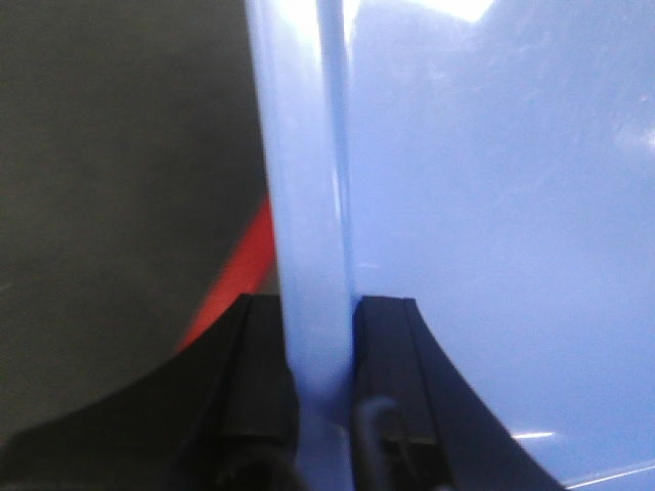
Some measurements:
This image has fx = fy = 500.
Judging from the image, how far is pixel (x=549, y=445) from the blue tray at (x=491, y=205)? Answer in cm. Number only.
9.4
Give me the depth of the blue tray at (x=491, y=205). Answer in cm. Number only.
14.0
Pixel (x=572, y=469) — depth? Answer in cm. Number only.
18.1
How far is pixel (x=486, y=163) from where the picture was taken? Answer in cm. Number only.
13.7
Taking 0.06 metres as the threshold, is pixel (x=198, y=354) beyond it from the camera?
yes
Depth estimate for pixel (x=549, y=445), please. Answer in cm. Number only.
17.5
